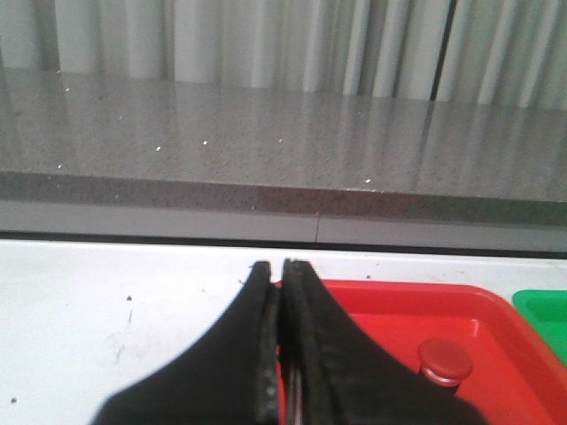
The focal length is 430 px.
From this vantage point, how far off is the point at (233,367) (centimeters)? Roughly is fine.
7

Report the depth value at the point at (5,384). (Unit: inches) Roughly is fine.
14

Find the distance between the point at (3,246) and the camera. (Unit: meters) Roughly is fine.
0.54

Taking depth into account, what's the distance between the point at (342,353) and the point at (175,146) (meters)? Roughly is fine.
0.61

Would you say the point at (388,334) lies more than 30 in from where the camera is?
No.

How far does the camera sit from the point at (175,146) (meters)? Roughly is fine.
0.66

